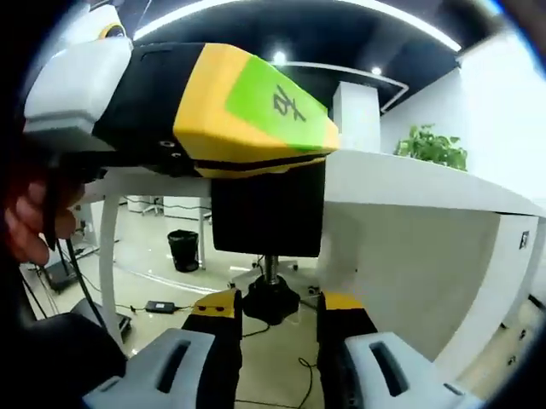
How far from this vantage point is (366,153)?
0.231 ft

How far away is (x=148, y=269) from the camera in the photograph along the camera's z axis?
3.664ft

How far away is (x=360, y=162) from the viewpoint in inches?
2.79

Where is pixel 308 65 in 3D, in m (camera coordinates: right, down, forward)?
(0.435, -2.323, 2.289)

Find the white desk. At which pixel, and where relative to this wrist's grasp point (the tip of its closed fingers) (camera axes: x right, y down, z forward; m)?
(409, 183), offset (0.050, -0.066, -0.057)

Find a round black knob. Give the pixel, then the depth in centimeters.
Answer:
[270, 300], 9.6 centimeters

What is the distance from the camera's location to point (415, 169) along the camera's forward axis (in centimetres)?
7.0

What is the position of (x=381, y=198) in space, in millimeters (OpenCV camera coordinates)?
(45, -3, 72)

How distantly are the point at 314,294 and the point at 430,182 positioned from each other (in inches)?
44.68

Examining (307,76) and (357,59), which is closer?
(357,59)

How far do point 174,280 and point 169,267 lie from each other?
0.218 metres

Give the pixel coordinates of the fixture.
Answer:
(267, 217)

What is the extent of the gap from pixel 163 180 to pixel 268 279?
8.1 cm

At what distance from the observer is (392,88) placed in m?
2.473

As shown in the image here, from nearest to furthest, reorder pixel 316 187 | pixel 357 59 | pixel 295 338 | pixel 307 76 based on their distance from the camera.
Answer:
pixel 316 187 < pixel 295 338 < pixel 357 59 < pixel 307 76

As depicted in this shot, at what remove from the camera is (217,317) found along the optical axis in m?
0.068

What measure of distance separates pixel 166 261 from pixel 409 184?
1730 mm

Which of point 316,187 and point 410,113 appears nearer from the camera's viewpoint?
point 316,187

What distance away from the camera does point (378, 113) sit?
260.8cm

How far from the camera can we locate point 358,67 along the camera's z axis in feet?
7.300
